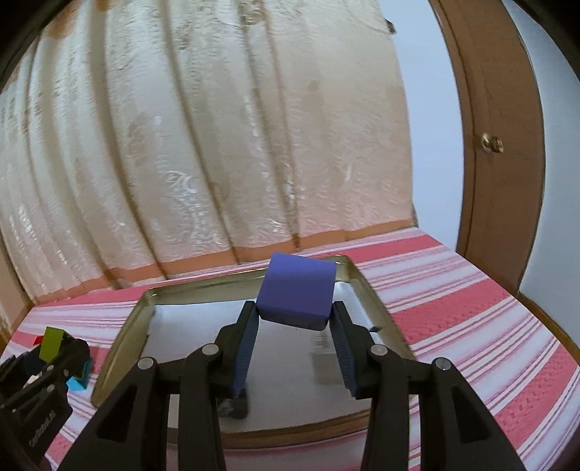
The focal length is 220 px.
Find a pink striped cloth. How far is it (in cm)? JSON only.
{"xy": [450, 311], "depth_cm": 22.0}
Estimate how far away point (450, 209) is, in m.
0.51
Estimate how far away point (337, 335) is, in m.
0.10
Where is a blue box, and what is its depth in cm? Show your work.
Pixel: (297, 290)
Endpoints: (262, 283), (332, 297)
Apparent size = sqrt((332 - 262)^2 + (297 - 283)^2) = 71 px
Actual size: about 3.9 cm
Distance = focal length * actual size / apparent size = 220 * 3.9 / 71 = 12.1 cm
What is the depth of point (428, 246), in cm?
36.2
